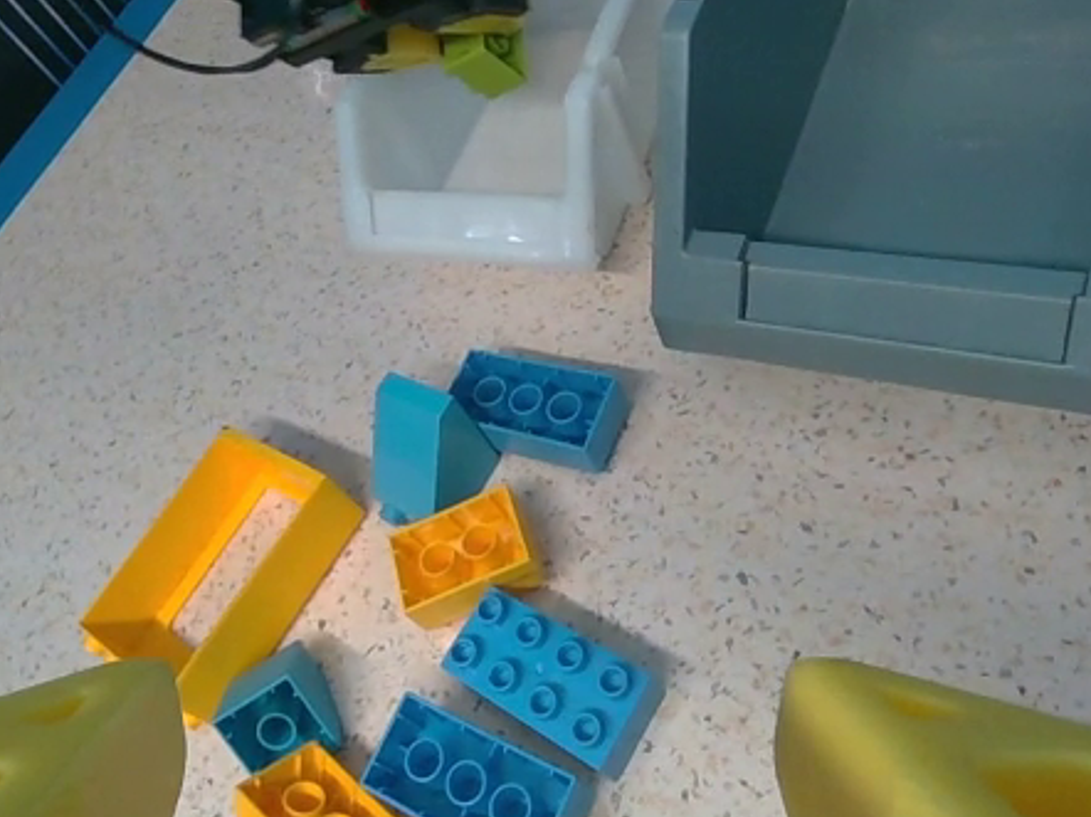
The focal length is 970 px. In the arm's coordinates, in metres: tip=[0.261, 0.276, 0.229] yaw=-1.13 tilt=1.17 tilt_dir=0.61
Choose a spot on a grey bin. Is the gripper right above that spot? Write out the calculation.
Grey bin: pixel (929, 304)
Going straight down, the gripper lands: below the image
Offset right in the image ≈ 0.079 m
Offset up in the image ≈ 0.153 m
Image right, in the arm's axes = (cos(yaw), sin(yaw)) = (cos(-1.13), sin(-1.13)) = (0.427, -0.904)
Image up, in the arm's axes = (-sin(yaw), cos(yaw)) = (0.904, 0.427)
Move = offset right × image right + offset up × image up = 0.079 × (0.427, -0.904) + 0.153 × (0.904, 0.427) = (0.172, -0.006) m
Target = tip + move = (0.261, 0.276) + (0.172, -0.006) = (0.433, 0.270) m
Distance to move = √(0.172² + (-0.006)²) = 0.172 m
Lined up (within 0.02 m)? 0.172 ≥ 0.02, so no
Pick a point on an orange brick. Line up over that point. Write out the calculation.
Orange brick: pixel (462, 554)
Going straight down, the gripper lands: below the image
Offset right in the image ≈ -0.085 m
Offset up in the image ≈ 0.125 m
Image right, in the arm's axes = (cos(yaw), sin(yaw)) = (cos(-1.13), sin(-1.13)) = (0.427, -0.904)
Image up, in the arm's axes = (-sin(yaw), cos(yaw)) = (0.904, 0.427)
Move = offset right × image right + offset up × image up = -0.085 × (0.427, -0.904) + 0.125 × (0.904, 0.427) = (0.077, 0.130) m
Target = tip + move = (0.261, 0.276) + (0.077, 0.130) = (0.338, 0.406) m
Distance to move = √(0.077² + 0.130²) = 0.151 m
Lined up before the move (within 0.02 m)? 0.151 ≥ 0.02, so no
